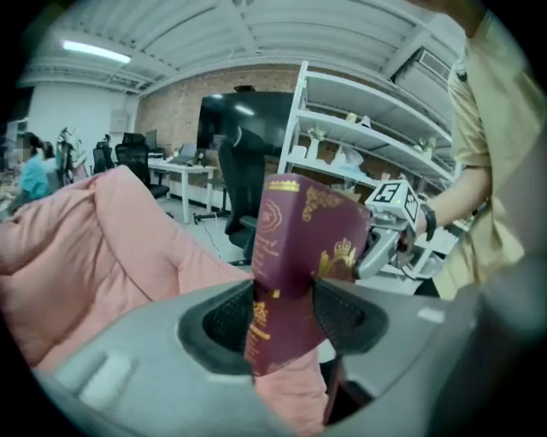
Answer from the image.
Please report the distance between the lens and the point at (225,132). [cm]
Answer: 132.0
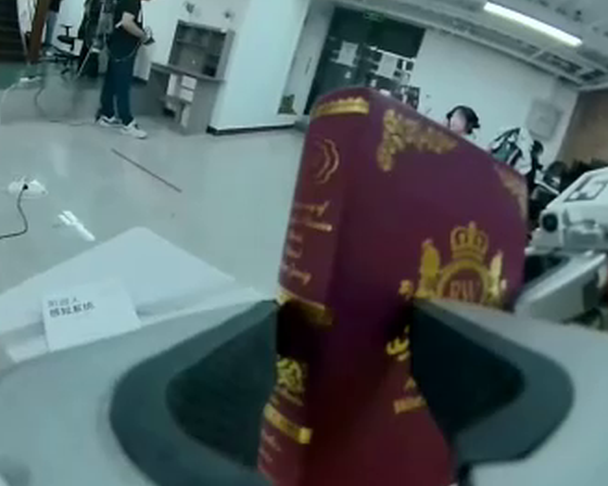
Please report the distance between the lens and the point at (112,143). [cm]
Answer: 222.7
